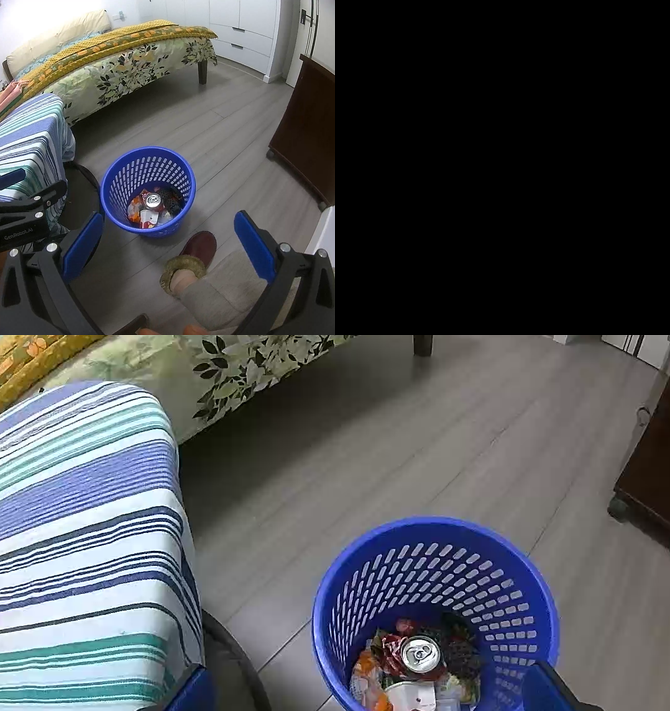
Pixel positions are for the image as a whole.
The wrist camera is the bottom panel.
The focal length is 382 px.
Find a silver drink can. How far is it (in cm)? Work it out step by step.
Pixel: (421, 654)
Edge pixels: (401, 661), (439, 649)
Apparent size = √((439 − 401)² + (661 − 649)²) = 40 px
Real size ≈ 5.5 cm
Depth = focal length × real size ÷ apparent size = 382 × 5.5 ÷ 40 = 52.5 cm
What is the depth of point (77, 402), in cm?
26.8
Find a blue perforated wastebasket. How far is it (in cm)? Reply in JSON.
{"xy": [436, 546], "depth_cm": 47.1}
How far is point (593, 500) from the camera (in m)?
0.810
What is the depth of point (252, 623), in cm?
65.0
